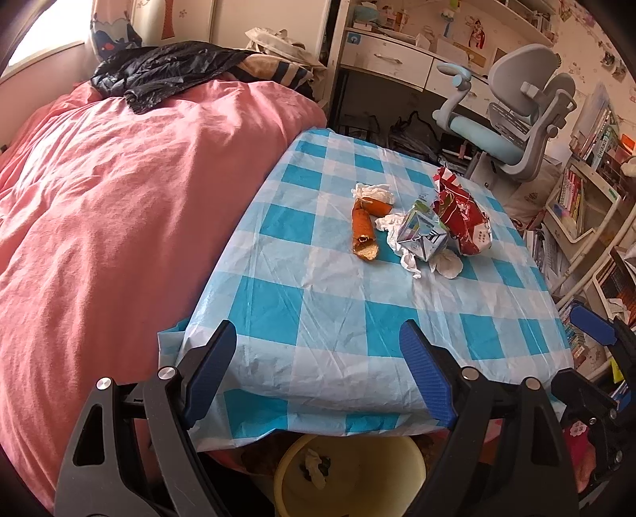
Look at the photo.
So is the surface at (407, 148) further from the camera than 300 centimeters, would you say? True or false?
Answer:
False.
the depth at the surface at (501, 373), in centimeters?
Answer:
17.3 centimeters, roughly.
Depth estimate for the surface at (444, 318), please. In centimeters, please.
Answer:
The surface at (444, 318) sits about 21.6 centimeters away.
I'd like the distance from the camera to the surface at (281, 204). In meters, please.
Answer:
Looks like 0.289 meters.
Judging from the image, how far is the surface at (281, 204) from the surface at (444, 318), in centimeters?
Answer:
~22.4 centimeters
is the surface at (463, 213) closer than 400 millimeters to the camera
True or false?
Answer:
True.
